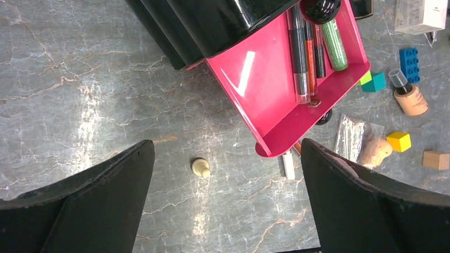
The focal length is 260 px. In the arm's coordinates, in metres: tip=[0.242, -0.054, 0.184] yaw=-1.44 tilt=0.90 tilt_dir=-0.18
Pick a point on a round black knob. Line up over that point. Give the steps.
Round black knob: pixel (322, 2)
Spot straight below the gripper: (176, 121)
Error right in the image ~ 0.080 m
Error up in the image ~ 0.097 m
Image right, in the arm's axes = (cos(yaw), sin(yaw)) = (cos(-1.44), sin(-1.44)) = (0.130, -0.991)
Image up, in the arm's axes = (-sin(yaw), cos(yaw)) = (0.991, 0.130)
Move = error right * image right + error up * image up = 0.080 * (0.130, -0.991) + 0.097 * (0.991, 0.130) = (0.107, -0.067) m
New position = tip + move = (0.242, -0.054) + (0.107, -0.067) = (0.349, -0.121) m
Distance to move = sqrt(0.107**2 + (-0.067)**2) = 0.126 m
Already lined up (within 0.02 m)? 0.126 >= 0.02, so no
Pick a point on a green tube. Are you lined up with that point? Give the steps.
Green tube: pixel (335, 46)
Spot straight below the gripper: (176, 121)
Error right in the image ~ 0.177 m
Error up in the image ~ 0.089 m
Image right, in the arm's axes = (cos(yaw), sin(yaw)) = (cos(-1.44), sin(-1.44)) = (0.130, -0.991)
Image up, in the arm's axes = (-sin(yaw), cos(yaw)) = (0.991, 0.130)
Move = error right * image right + error up * image up = 0.177 * (0.130, -0.991) + 0.089 * (0.991, 0.130) = (0.111, -0.164) m
New position = tip + move = (0.242, -0.054) + (0.111, -0.164) = (0.353, -0.218) m
Distance to move = sqrt(0.111**2 + (-0.164)**2) = 0.198 m
Lined up (within 0.02 m)? 0.198 >= 0.02, so no
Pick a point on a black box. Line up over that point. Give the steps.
Black box: pixel (211, 5)
Spot straight below the gripper: (176, 121)
Error right in the image ~ -0.008 m (measured in the arm's xy plane; from this camera angle, the point appears right of the landing spot)
Error up in the image ~ 0.080 m
Image right, in the arm's axes = (cos(yaw), sin(yaw)) = (cos(-1.44), sin(-1.44)) = (0.130, -0.991)
Image up, in the arm's axes = (-sin(yaw), cos(yaw)) = (0.991, 0.130)
Move = error right * image right + error up * image up = -0.008 * (0.130, -0.991) + 0.080 * (0.991, 0.130) = (0.078, 0.018) m
New position = tip + move = (0.242, -0.054) + (0.078, 0.018) = (0.320, -0.036) m
Distance to move = sqrt(0.078**2 + 0.018**2) = 0.080 m
Already lined up (within 0.02 m)? 0.080 >= 0.02, so no
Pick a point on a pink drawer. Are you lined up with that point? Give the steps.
Pink drawer: pixel (282, 123)
Spot straight below the gripper: (176, 121)
Error right in the image ~ 0.113 m
Error up in the image ~ -0.001 m
Image right, in the arm's axes = (cos(yaw), sin(yaw)) = (cos(-1.44), sin(-1.44)) = (0.130, -0.991)
Image up, in the arm's axes = (-sin(yaw), cos(yaw)) = (0.991, 0.130)
Move = error right * image right + error up * image up = 0.113 * (0.130, -0.991) + (-0.001) * (0.991, 0.130) = (0.014, -0.112) m
New position = tip + move = (0.242, -0.054) + (0.014, -0.112) = (0.256, -0.166) m
Distance to move = sqrt(0.014**2 + (-0.112)**2) = 0.113 m
Lined up (within 0.02 m)? 0.113 >= 0.02, so no
